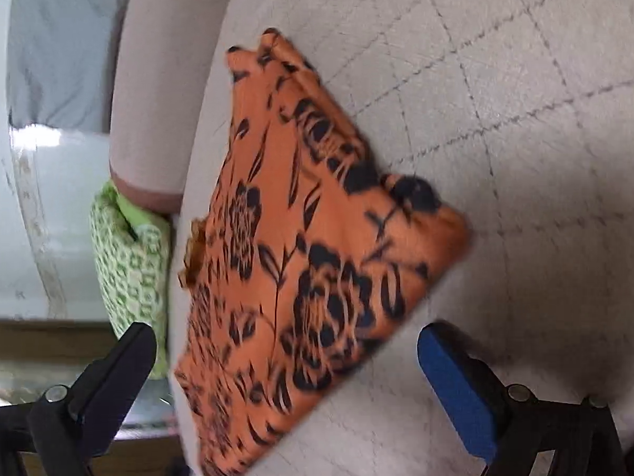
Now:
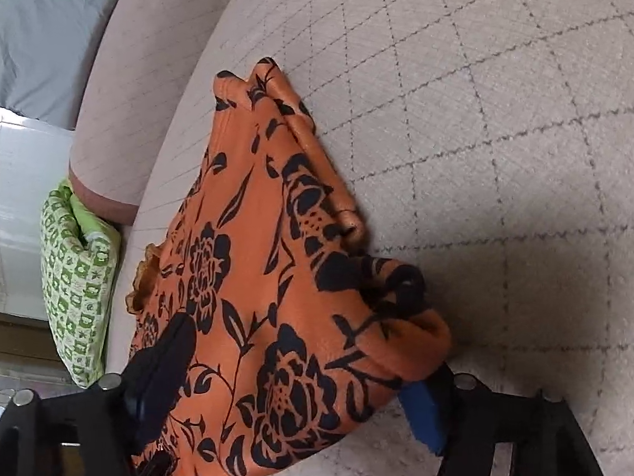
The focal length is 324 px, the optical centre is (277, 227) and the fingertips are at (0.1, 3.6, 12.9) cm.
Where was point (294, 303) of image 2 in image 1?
[325, 215]
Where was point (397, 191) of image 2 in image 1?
[389, 113]
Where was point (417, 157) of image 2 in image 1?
[400, 80]
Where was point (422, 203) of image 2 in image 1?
[409, 117]
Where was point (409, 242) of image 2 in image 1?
[405, 155]
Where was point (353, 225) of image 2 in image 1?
[360, 145]
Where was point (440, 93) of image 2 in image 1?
[411, 21]
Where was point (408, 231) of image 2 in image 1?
[403, 146]
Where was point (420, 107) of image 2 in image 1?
[397, 38]
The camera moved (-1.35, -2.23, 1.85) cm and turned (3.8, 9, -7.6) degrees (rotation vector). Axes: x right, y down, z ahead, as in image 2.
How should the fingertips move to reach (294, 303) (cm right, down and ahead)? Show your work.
In image 1: (325, 215)
Lens distortion: small
Corrected for the turn = (325, 215) rotated by (-3.8, -9, 7.6) degrees = (274, 240)
Parallax in y = 240 − 303 = -63 px
Pixels from centre = 240 − 227 = 13 px
Depth = (focal length × move down − pixels from centre × move ahead) / parallax = (324 × (-2.23) − 13 × 1.85) / (-63) = (-722.52 − 24.05) / (-63) = -746.57 / (-63) = 11.9 cm
Right of the camera = (x − centre x) × depth / focal length = (294 − 277) × 11.9 / 324 = 0.6 cm
Down from the camera = (y − centre y) × depth / focal length = (303 − 227) × 11.9 / 324 = 2.8 cm
From the fingertips = (right, down, depth) − fingertips = (0.6, 2.8, 11.9) − (0.1, 3.6, 12.9) = (0.5, -0.8, -1.0) cm
Is that point where the fingertips would close? maybe
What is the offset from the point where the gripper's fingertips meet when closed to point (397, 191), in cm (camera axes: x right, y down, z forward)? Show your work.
In image 1: (389, 113)
Lens distortion: too large to triangulate
Depth ≈ 12.4 cm
Right of the camera ≈ 4.9 cm
Down from the camera ≈ -1.5 cm
From the fingertips = (right, down, depth) − fingertips = (4.9, -1.5, 12.4) − (0.1, 3.6, 12.9) = (4.8, -5.1, -0.5) cm
Is that point where the fingertips would close? no
